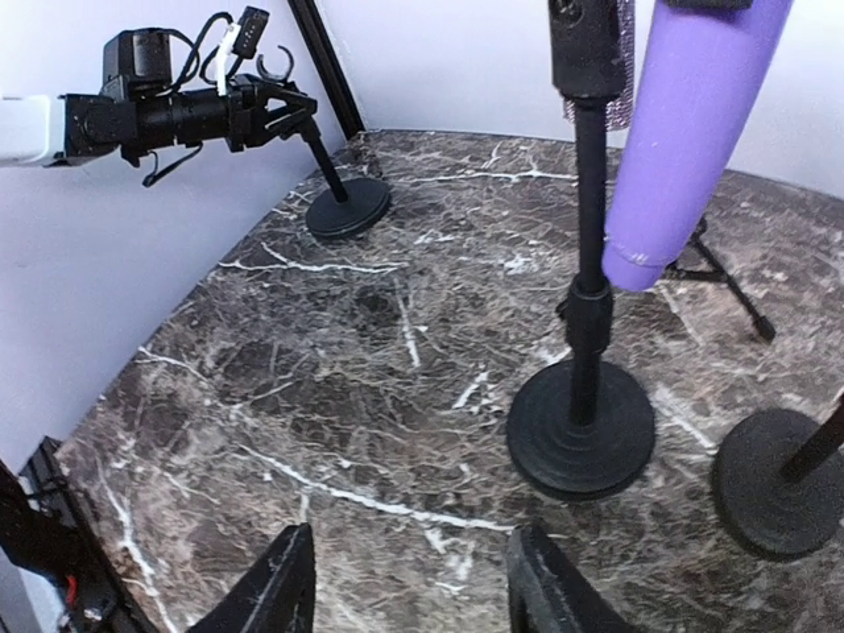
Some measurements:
**To put the thin stand at [778, 471] dead centre, is aiming the camera a bit more to the left the correct fix?**
no

**To get the purple microphone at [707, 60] closer to the gripper, should someone slide it left or right in the camera image?**
left

**If you were moving the purple microphone instead, would you move it left or right, as the camera sees it, to put it dead centre?**
left

**Is the part of the thin stand at [778, 471] lost if only the left half of the frame is kept?**
yes

